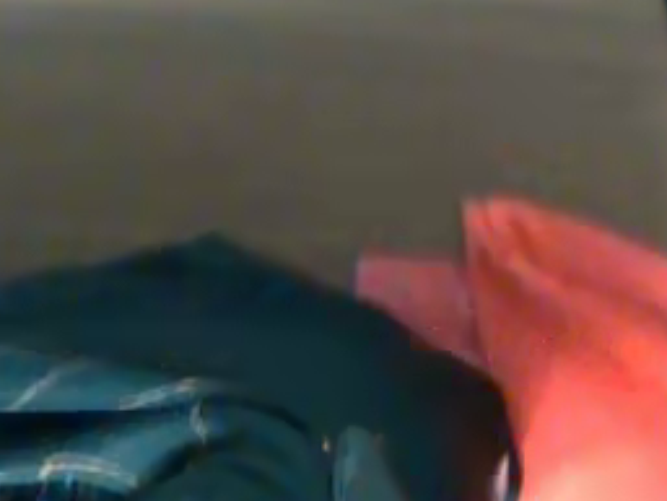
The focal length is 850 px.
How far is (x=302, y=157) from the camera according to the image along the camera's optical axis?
0.300 metres

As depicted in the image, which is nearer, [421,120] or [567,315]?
[567,315]

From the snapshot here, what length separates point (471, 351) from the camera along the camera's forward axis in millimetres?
273

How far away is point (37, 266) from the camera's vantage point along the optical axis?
12.69 inches

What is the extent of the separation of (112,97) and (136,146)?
0.022 metres

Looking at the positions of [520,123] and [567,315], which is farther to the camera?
[520,123]

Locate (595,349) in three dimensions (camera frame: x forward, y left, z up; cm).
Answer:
(25.8, -7.9, -2.9)

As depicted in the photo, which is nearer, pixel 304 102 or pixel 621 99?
pixel 621 99

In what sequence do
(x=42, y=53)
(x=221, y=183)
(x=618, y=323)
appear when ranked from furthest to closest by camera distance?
1. (x=42, y=53)
2. (x=221, y=183)
3. (x=618, y=323)

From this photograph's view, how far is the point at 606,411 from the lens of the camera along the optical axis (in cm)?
25.6

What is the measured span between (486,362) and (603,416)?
1.49 inches

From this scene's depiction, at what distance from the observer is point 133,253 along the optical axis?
1.028 feet

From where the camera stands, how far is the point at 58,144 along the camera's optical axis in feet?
1.063

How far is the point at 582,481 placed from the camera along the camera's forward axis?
0.844ft

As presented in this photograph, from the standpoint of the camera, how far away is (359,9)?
0.979ft

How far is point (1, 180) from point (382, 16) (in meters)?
0.162

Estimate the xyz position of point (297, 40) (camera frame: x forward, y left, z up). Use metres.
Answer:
(0.303, 0.013, 0.077)

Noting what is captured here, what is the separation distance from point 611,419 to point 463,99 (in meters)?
0.113

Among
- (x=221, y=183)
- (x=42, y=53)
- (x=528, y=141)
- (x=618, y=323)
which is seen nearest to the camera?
(x=618, y=323)

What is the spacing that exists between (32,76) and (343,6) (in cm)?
12.8

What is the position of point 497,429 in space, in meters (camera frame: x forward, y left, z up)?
(0.268, -0.051, -0.055)

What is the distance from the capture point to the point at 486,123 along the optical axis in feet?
0.936
